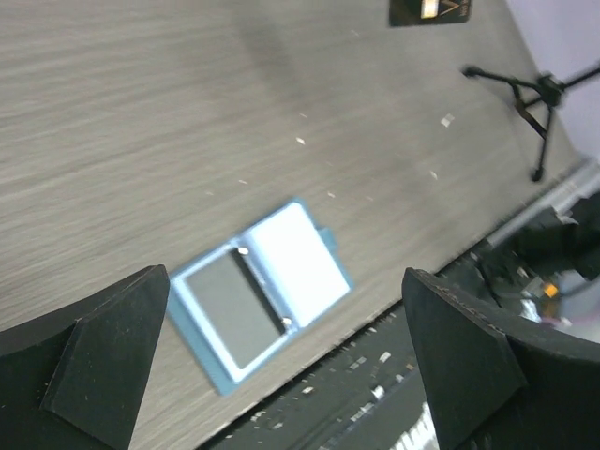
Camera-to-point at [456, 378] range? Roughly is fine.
~10 cm
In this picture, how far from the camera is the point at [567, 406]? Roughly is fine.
~6 cm
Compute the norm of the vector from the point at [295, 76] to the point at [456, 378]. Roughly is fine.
~38 cm
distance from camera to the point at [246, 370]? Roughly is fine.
~32 cm
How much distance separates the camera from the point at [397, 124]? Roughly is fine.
~48 cm
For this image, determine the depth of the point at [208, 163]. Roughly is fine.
~35 cm
